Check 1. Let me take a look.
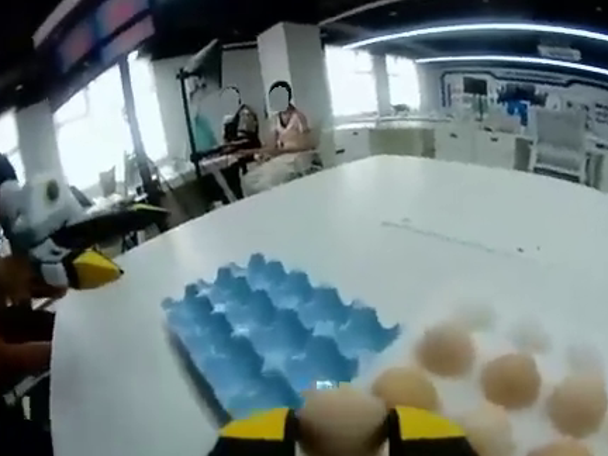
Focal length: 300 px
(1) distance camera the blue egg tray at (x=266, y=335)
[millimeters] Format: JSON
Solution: {"estimate_mm": 238}
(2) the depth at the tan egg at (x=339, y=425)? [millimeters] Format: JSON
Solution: {"estimate_mm": 90}
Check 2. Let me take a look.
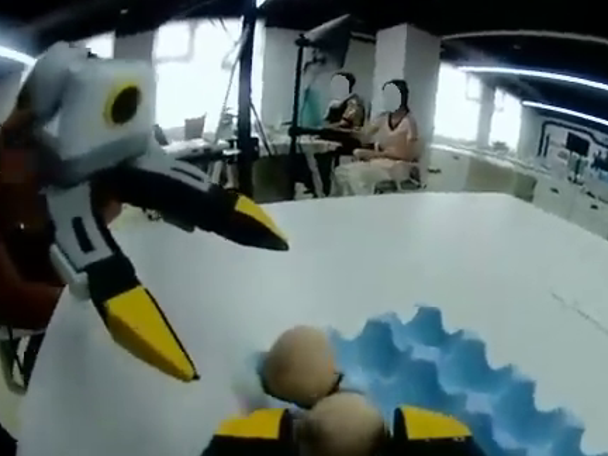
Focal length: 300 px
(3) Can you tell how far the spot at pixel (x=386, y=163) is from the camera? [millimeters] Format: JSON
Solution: {"estimate_mm": 2071}
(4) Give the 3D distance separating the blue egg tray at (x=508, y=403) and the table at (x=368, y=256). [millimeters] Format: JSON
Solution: {"estimate_mm": 255}
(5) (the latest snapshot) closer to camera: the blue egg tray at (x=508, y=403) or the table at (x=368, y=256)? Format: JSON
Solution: {"estimate": "blue egg tray"}
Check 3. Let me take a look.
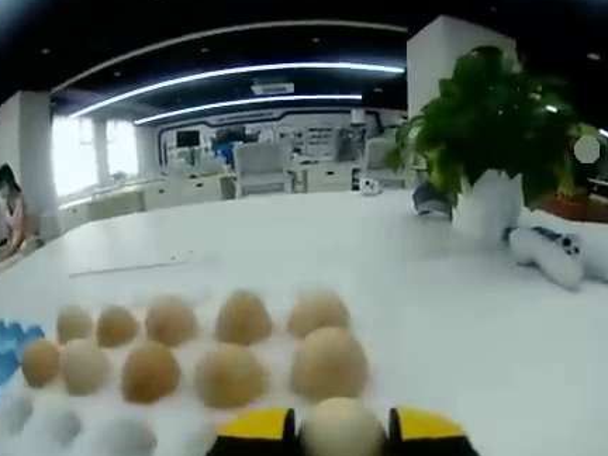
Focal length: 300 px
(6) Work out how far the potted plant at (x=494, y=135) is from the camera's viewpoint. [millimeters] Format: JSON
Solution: {"estimate_mm": 354}
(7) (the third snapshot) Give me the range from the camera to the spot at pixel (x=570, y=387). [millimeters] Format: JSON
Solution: {"estimate_mm": 119}
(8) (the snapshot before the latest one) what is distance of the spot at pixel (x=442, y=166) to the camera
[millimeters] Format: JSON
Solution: {"estimate_mm": 3020}
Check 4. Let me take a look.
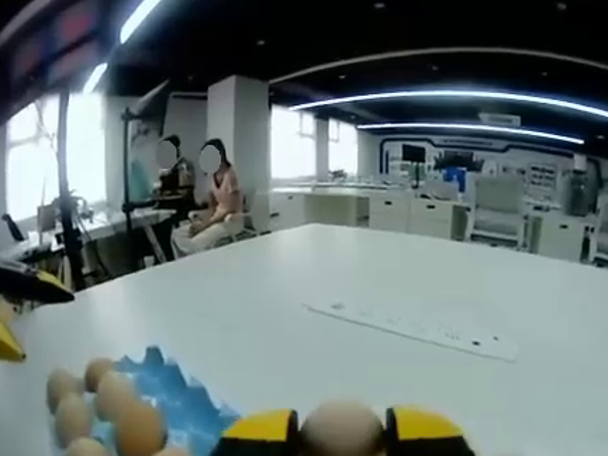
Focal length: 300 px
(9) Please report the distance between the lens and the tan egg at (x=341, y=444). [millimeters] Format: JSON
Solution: {"estimate_mm": 82}
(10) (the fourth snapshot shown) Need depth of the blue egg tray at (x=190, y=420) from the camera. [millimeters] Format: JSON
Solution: {"estimate_mm": 179}
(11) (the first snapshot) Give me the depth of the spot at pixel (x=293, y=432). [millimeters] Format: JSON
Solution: {"estimate_mm": 89}
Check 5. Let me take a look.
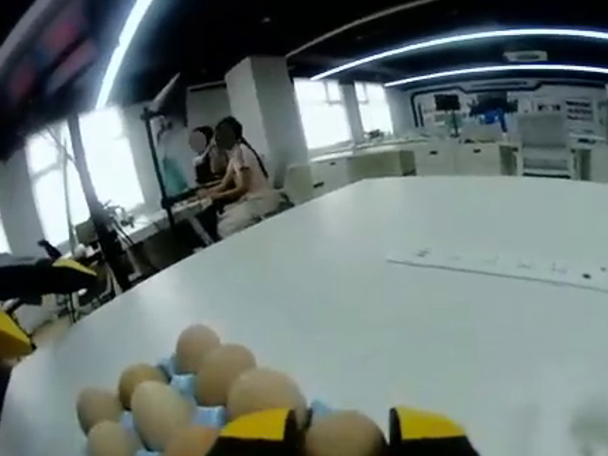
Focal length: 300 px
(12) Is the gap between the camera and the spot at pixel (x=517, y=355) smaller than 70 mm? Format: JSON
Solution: {"estimate": false}
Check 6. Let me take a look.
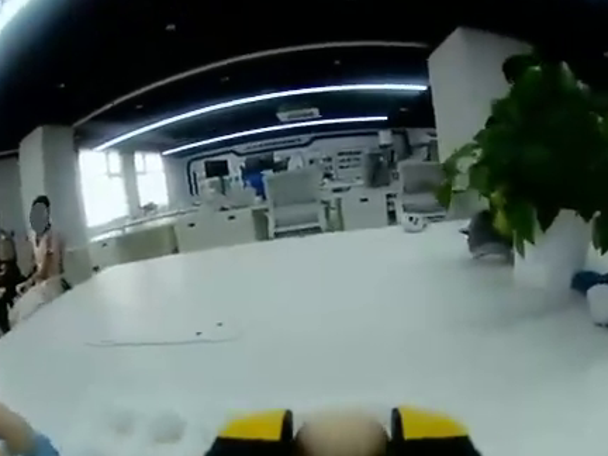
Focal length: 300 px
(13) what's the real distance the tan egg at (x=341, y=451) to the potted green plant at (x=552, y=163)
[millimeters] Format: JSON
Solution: {"estimate_mm": 361}
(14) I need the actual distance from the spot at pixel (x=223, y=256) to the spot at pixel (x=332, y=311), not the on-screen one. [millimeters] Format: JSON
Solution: {"estimate_mm": 497}
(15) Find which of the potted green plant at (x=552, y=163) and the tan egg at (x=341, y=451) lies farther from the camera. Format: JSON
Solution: {"estimate": "potted green plant"}
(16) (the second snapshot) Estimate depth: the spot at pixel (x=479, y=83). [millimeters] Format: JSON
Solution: {"estimate_mm": 4721}
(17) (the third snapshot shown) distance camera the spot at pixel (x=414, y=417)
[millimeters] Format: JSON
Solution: {"estimate_mm": 83}
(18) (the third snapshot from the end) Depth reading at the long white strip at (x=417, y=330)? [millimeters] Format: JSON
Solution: {"estimate_mm": 339}
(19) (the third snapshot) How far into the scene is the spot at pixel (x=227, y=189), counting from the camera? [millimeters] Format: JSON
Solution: {"estimate_mm": 2669}
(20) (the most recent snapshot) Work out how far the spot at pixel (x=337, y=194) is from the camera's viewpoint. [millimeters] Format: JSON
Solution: {"estimate_mm": 2584}
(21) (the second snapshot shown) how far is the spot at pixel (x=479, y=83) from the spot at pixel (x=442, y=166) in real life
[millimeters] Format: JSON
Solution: {"estimate_mm": 3449}
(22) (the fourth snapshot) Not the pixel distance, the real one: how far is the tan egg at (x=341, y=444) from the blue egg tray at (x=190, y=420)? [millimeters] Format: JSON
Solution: {"estimate_mm": 157}
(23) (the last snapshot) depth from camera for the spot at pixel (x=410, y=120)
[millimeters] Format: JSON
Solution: {"estimate_mm": 5774}
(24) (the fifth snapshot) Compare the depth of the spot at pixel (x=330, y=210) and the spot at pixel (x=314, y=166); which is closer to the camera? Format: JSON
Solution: {"estimate": "spot at pixel (x=330, y=210)"}
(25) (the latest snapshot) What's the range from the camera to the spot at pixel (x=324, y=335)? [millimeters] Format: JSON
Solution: {"estimate_mm": 332}
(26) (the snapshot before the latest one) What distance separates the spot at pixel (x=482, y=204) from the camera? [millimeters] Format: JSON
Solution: {"estimate_mm": 476}
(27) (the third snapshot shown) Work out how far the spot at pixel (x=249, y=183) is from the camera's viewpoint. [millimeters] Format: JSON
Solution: {"estimate_mm": 2531}
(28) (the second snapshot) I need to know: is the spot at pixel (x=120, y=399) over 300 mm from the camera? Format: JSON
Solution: {"estimate": false}
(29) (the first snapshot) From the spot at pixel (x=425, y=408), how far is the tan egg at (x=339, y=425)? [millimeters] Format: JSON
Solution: {"estimate_mm": 71}
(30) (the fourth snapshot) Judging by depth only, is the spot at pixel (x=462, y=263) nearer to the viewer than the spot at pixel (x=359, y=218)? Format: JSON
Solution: {"estimate": true}
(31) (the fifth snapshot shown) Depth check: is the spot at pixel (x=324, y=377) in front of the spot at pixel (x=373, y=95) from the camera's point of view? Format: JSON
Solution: {"estimate": true}
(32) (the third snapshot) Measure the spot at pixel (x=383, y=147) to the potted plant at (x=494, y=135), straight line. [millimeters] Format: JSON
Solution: {"estimate_mm": 2346}
